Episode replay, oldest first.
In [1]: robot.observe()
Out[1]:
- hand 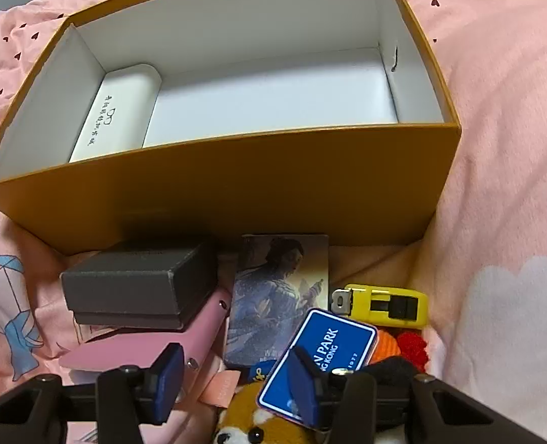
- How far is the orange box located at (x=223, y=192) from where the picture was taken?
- The image puts the orange box located at (x=223, y=192) at a depth of 201 mm.
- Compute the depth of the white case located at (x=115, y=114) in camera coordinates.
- The white case located at (x=115, y=114) has a depth from the camera of 324 mm.
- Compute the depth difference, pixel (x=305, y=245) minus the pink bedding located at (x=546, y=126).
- Along the depth axis, pixel (x=305, y=245) lies beyond the pink bedding located at (x=546, y=126) by 73 mm.
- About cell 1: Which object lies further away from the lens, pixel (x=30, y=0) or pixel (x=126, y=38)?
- Checking pixel (x=30, y=0) against pixel (x=126, y=38), the farther from the camera turns out to be pixel (x=30, y=0).
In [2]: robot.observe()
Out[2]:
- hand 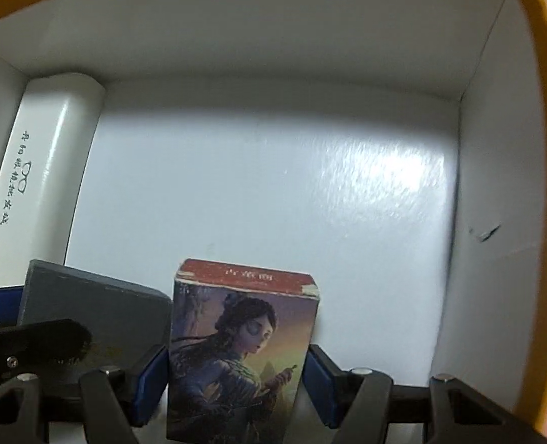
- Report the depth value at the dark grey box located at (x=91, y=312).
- The estimated depth of the dark grey box located at (x=91, y=312) from the camera is 160 mm.
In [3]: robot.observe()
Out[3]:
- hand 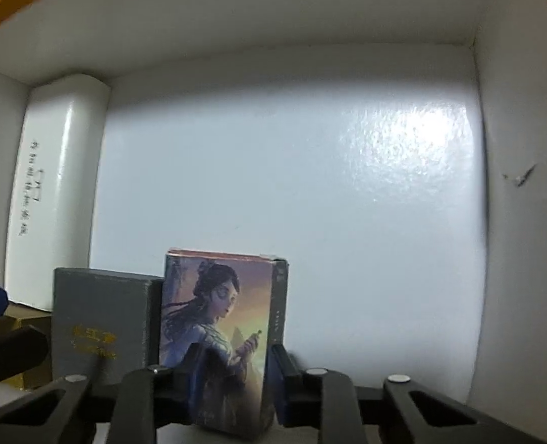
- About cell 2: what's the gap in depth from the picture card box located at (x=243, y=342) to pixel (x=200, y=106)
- Along the depth axis, pixel (x=200, y=106) lies beyond the picture card box located at (x=243, y=342) by 94 mm.
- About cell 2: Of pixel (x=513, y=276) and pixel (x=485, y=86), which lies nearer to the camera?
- Between pixel (x=513, y=276) and pixel (x=485, y=86), the one that comes first in depth is pixel (x=513, y=276).
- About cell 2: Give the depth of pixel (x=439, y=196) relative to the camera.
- The camera sees pixel (x=439, y=196) at a depth of 185 mm.
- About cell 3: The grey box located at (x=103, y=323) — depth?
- Relative to the camera, the grey box located at (x=103, y=323) sits at a depth of 180 mm.
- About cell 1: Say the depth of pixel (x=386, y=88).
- The estimated depth of pixel (x=386, y=88) from the camera is 311 mm.
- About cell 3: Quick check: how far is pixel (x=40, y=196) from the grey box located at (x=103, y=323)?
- The estimated distance from the grey box located at (x=103, y=323) to pixel (x=40, y=196) is 98 mm.
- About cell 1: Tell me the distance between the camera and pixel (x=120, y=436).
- Pixel (x=120, y=436) appears at a camera distance of 57 mm.
